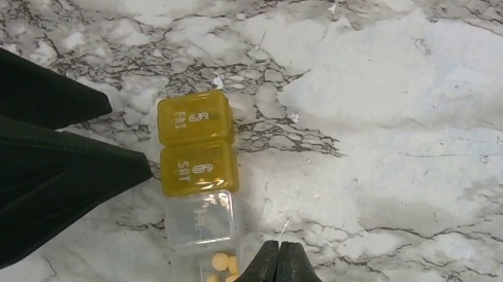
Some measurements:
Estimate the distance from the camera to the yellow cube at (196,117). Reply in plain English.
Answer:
Estimated at 9 in.
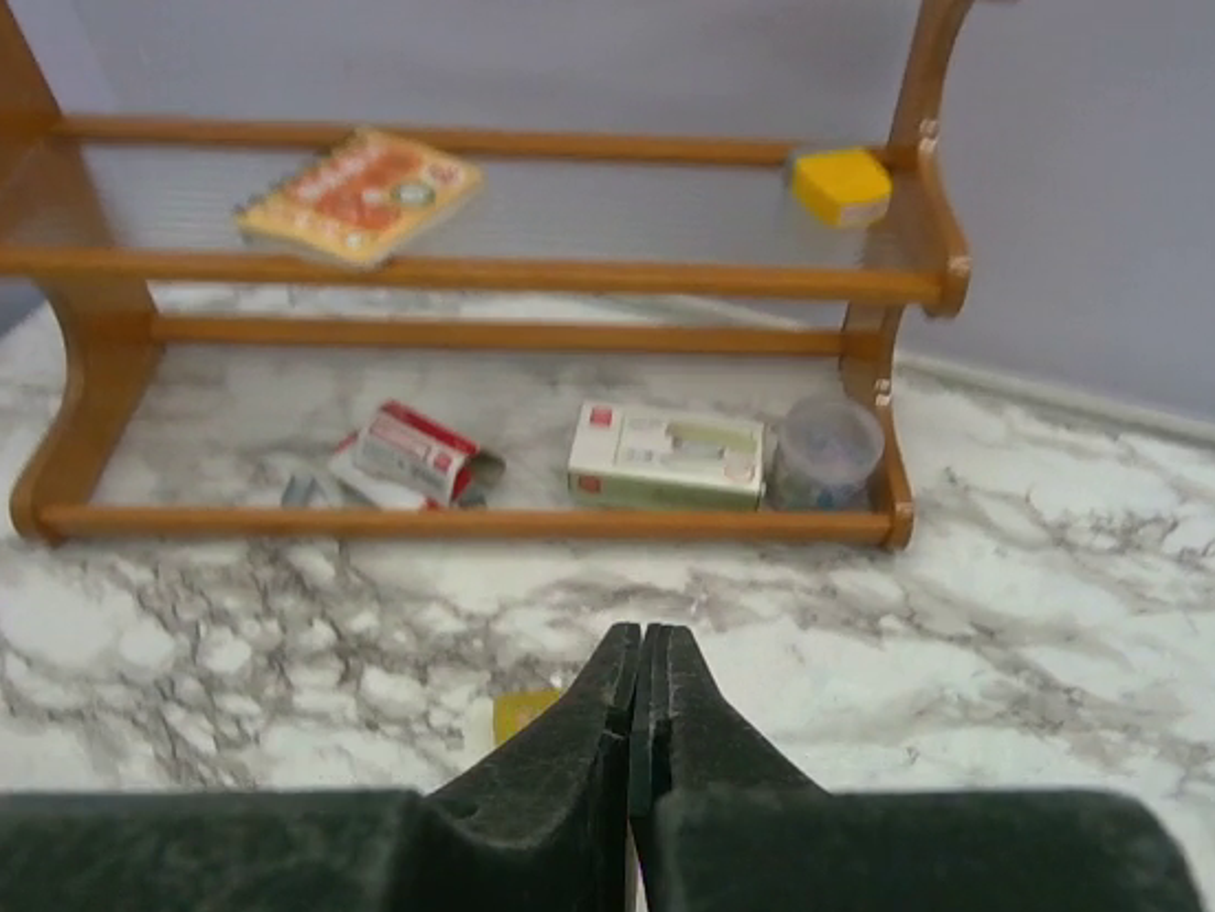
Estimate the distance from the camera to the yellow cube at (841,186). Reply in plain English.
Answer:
Estimated at 18 in.
